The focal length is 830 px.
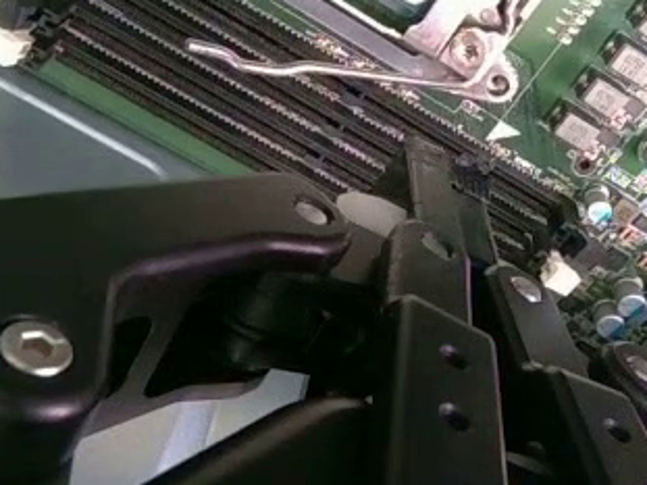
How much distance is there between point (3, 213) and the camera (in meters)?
0.09

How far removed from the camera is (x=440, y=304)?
106mm

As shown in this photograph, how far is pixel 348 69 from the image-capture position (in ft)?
0.66

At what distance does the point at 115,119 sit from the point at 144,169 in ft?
0.05

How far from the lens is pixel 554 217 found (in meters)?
0.21

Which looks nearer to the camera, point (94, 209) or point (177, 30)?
point (94, 209)

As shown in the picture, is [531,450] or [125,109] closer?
[531,450]

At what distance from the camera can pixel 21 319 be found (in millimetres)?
75

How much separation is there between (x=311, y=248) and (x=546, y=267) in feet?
0.40

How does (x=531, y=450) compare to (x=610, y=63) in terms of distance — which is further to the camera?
(x=610, y=63)

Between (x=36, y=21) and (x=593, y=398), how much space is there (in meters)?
0.15

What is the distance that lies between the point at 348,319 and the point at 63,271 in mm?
43

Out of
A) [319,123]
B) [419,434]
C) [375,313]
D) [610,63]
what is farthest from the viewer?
[319,123]

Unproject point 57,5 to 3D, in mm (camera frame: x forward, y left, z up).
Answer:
(194, 62, 55)

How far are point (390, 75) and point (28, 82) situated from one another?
3.64 inches

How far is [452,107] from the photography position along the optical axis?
0.680ft

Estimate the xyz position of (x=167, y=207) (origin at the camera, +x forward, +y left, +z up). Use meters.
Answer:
(0.099, 0.018, 0.004)

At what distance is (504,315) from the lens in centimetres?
11.6

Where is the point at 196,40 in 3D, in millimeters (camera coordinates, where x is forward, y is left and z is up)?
(203, 31, 49)

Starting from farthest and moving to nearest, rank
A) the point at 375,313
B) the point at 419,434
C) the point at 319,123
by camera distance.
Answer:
the point at 319,123, the point at 375,313, the point at 419,434

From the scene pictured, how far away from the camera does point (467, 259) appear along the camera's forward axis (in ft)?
0.40

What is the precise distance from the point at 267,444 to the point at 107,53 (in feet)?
0.50

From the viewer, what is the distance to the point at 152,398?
0.331ft
